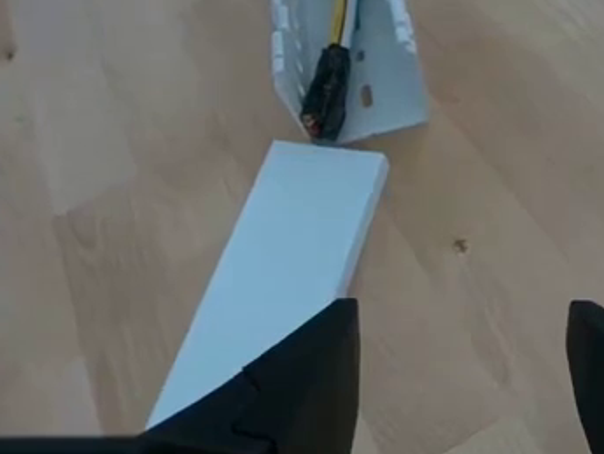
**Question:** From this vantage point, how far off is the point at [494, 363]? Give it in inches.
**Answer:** 7.0 inches

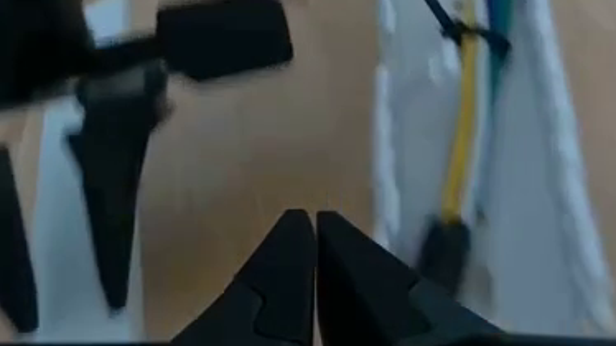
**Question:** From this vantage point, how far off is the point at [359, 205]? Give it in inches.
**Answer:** 7.9 inches

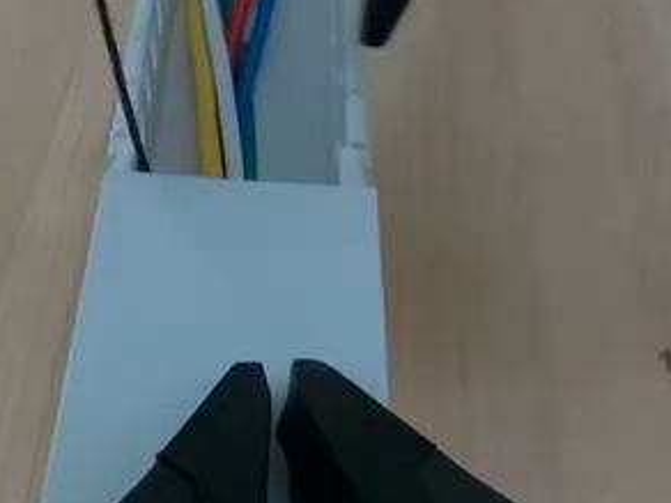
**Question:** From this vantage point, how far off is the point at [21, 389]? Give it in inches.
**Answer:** 6.1 inches

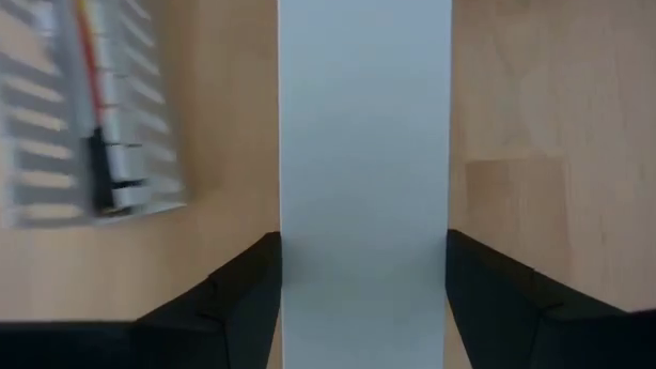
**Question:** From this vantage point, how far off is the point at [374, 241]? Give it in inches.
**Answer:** 4.0 inches

